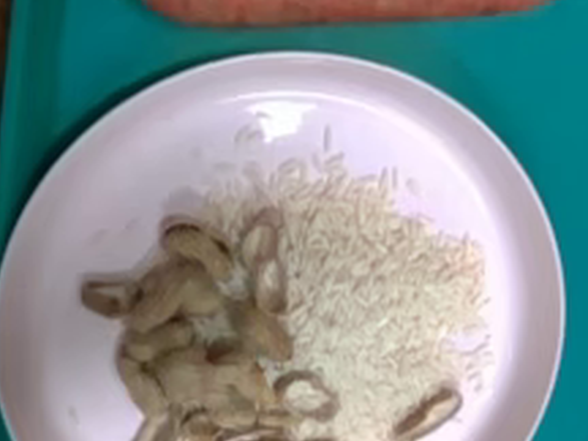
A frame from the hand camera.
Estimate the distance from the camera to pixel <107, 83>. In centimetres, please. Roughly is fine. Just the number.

28

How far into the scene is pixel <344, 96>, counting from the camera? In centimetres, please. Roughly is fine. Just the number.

28

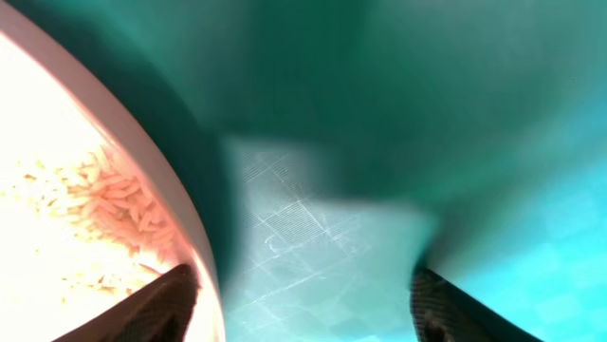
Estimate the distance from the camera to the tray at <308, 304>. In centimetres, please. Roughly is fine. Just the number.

11

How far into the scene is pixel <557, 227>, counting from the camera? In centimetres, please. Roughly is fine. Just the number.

9

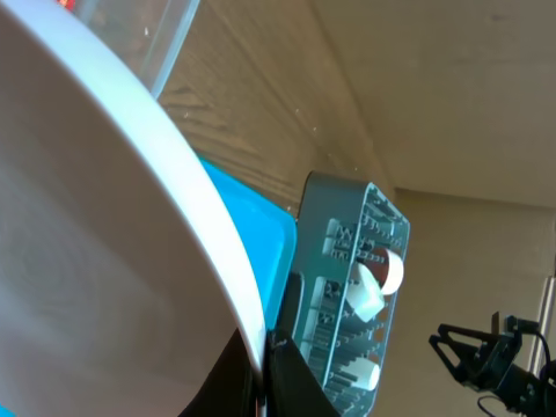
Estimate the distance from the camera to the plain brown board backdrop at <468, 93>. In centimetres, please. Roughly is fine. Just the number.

67

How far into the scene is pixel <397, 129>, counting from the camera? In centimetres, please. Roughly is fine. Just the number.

86

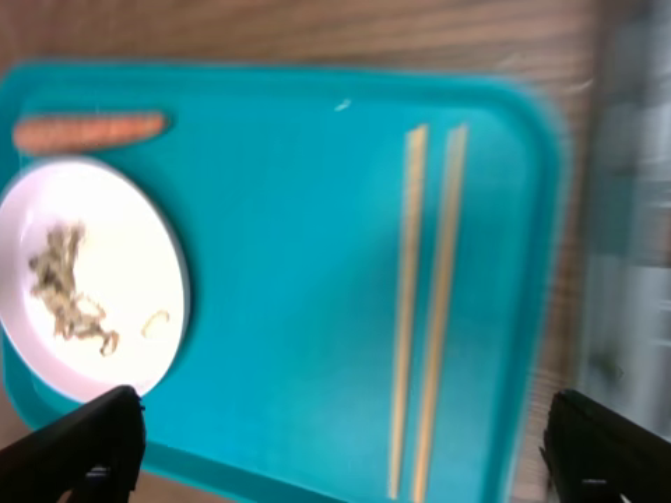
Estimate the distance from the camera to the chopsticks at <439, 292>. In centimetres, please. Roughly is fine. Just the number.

28

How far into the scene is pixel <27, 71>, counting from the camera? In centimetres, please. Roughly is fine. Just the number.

34

